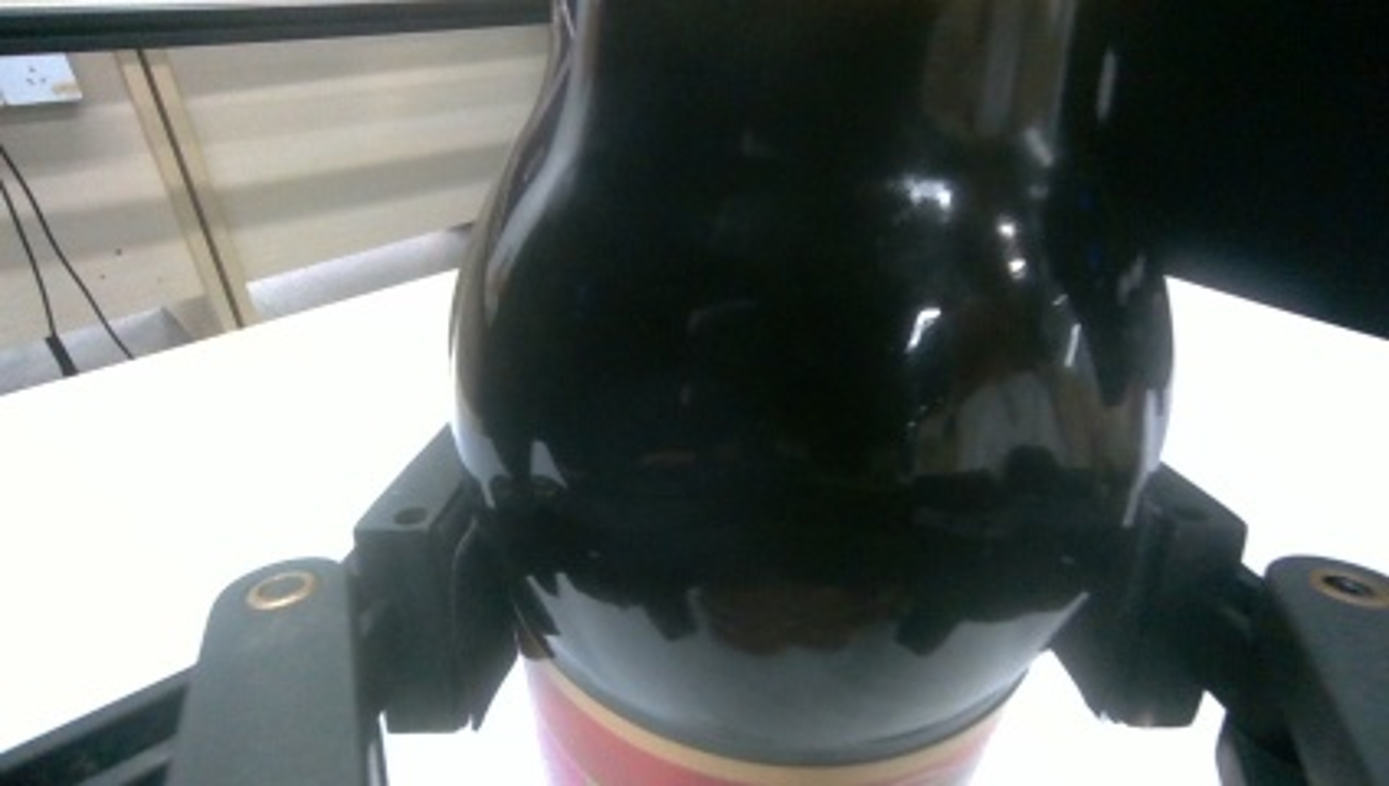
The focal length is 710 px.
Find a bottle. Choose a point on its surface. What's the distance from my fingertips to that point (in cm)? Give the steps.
Where the fingertips would meet: at (755, 440), depth ≈ 11.4 cm
Bottle: at (814, 335), depth ≈ 5.3 cm
Ahead = object depth - fingertip depth = 5.3 - 11.4 = -6.1 cm
Right of the fingertips ≈ -0.1 cm
Down from the fingertips ≈ -1.2 cm
Straight-line distance = √(ahead² + right² + down²) = √((-6.1)² + (-0.1)² + (-1.2)²) = 6.2 cm
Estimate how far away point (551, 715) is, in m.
0.087
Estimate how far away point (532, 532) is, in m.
0.067
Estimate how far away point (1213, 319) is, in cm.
42.8
